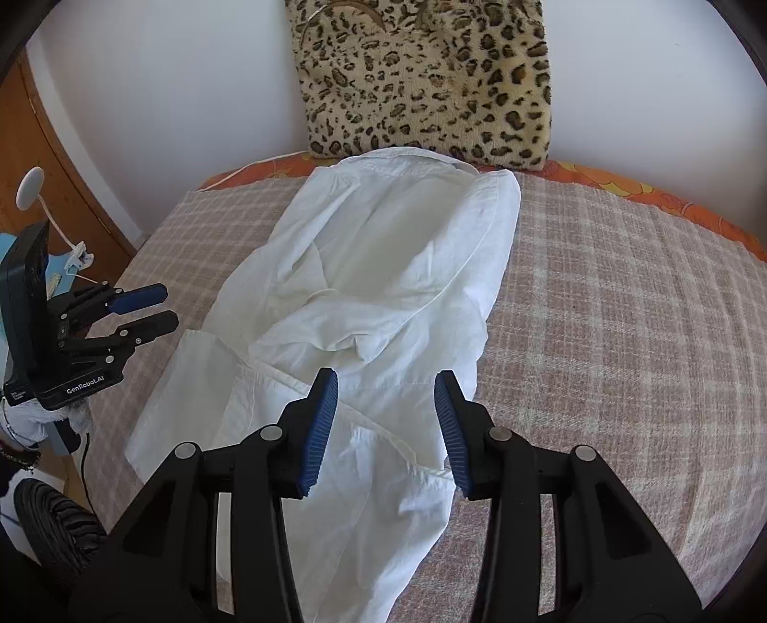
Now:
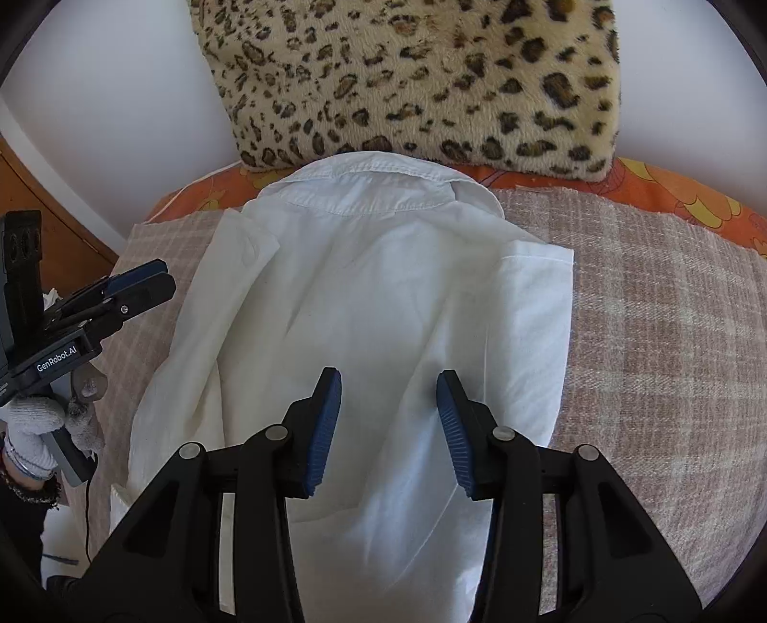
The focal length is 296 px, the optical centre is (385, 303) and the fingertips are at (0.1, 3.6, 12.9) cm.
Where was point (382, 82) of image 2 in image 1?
[420, 111]
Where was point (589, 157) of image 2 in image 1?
[531, 156]
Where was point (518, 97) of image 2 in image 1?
[492, 124]
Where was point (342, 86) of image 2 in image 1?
[396, 109]
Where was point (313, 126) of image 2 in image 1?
[373, 131]
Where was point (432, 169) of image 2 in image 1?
[445, 157]
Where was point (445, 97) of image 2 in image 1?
[454, 122]
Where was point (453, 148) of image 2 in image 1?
[456, 151]
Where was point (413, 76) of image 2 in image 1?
[438, 109]
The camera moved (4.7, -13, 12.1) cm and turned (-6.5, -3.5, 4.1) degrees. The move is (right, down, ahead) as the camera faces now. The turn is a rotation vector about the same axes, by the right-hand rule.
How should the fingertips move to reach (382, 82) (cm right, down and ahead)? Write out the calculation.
Same point in image 1: (420, 111)
Lens distortion: too large to triangulate
Depth by eye ≈ 16.9 cm
Right of the camera ≈ -0.2 cm
Down from the camera ≈ -15.9 cm
Offset = (right, down, depth) - fingertips = (-0.2, -15.9, 16.9) - (0.1, 3.6, 12.9) = (-0.3, -19.5, 4.0) cm
Between the fingers? no
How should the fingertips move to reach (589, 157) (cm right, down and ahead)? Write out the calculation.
Same point in image 1: (531, 156)
Lens distortion: too large to triangulate
Depth by eye ≈ 14.0 cm
Right of the camera ≈ 13.2 cm
Down from the camera ≈ -9.5 cm
Offset = (right, down, depth) - fingertips = (13.2, -9.5, 14.0) - (0.1, 3.6, 12.9) = (13.1, -13.1, 1.1) cm
Between the fingers? no
